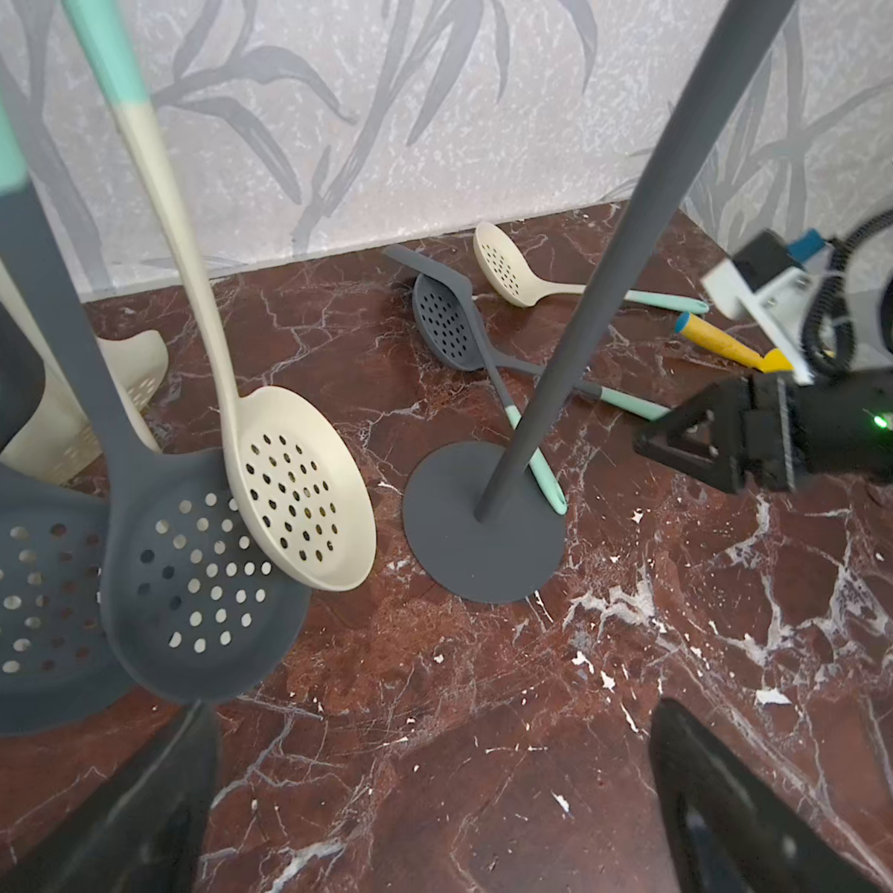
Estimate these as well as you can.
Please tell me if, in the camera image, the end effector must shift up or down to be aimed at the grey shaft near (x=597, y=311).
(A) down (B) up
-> B
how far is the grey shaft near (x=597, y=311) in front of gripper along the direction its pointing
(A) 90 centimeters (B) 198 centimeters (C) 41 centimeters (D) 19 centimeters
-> D
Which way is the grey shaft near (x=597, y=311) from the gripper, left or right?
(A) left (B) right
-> B
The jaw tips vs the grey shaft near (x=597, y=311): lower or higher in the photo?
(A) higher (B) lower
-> B
